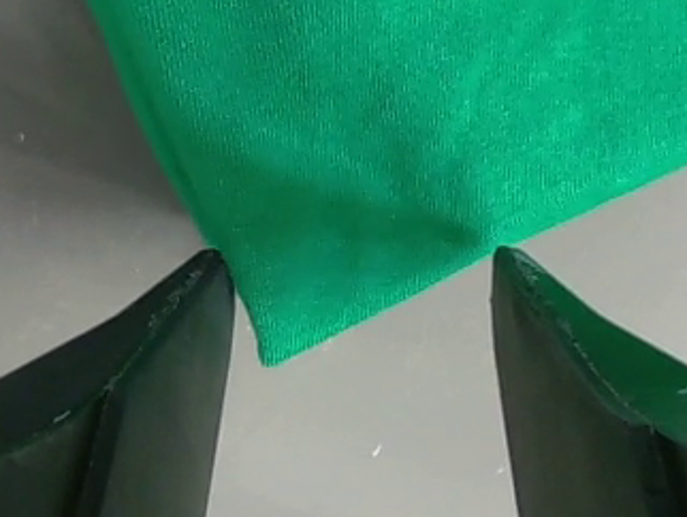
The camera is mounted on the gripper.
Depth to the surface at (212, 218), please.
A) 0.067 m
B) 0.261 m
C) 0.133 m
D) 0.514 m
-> C
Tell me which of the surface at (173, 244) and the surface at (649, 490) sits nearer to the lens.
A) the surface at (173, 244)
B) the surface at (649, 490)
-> B
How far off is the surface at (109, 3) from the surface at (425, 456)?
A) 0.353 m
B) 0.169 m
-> B
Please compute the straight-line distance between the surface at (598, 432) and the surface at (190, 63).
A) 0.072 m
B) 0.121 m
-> A
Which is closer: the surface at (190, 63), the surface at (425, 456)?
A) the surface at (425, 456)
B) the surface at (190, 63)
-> B
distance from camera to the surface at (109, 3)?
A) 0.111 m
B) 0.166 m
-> A
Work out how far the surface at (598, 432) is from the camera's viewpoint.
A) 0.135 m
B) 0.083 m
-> B
